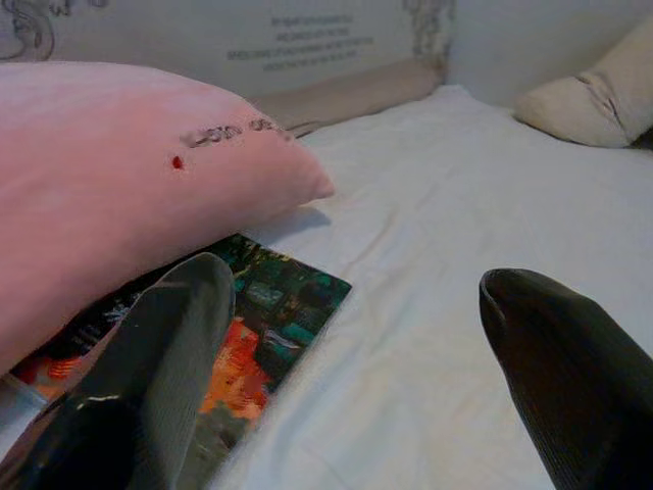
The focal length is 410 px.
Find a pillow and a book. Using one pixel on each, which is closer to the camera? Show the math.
Pillow: at (599, 107), depth ≈ 84.9 cm
Book: at (287, 300), depth ≈ 33.8 cm
Compare the depths: 33.8 < 84.9
Answer: book
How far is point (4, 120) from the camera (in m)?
0.26
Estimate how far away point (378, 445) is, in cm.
25.3
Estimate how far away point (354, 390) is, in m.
0.28
